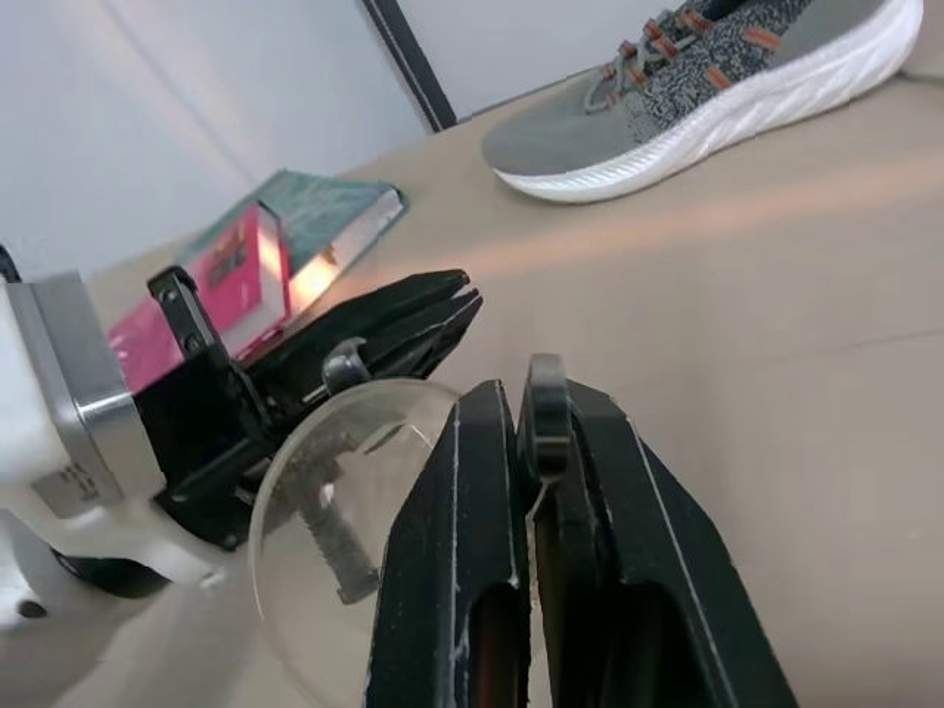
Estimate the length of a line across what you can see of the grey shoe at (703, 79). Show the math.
Physical size ≈ 6.8 cm
Endpoints: (687, 41), (731, 144)
Size in pixels = √((731 − 687)² + (144 − 41)²) = 112 px
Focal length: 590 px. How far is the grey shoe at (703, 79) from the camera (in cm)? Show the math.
Distance = focal length × physical size ÷ size in pixels = 590 × 6.8 ÷ 112 = 35.8 cm
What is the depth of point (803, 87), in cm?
33.8
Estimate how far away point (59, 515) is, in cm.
12.9
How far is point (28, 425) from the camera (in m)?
0.114
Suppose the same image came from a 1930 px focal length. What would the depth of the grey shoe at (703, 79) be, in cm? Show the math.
Distance = focal length × physical size ÷ size in pixels = 1930 × 6.8 ÷ 112 = 117.2 cm
